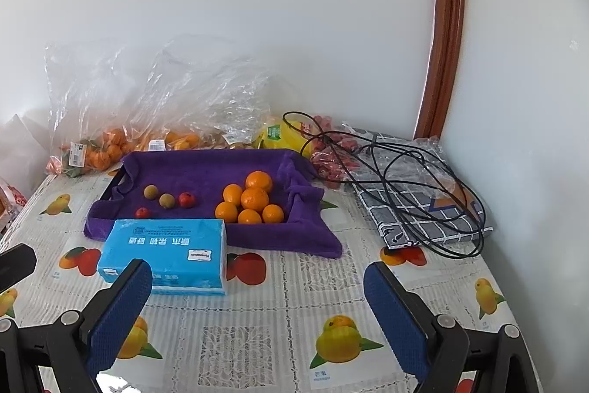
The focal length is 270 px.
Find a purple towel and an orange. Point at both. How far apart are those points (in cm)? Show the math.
Purple towel: pixel (203, 173), depth ≈ 50.8 cm
Orange: pixel (254, 199), depth ≈ 40.1 cm
Difference across the image ≈ 10.8 cm
Depth difference = 50.8 − 40.1 = 10.7 cm
Total distance = √(difference across the image² + depth difference²) = √(10.8² + 10.7²) = 15.2 cm
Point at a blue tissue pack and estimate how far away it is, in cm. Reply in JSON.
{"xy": [183, 252], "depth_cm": 29.0}
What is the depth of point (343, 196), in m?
0.454
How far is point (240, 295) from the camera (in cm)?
31.1
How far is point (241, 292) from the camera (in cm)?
31.5
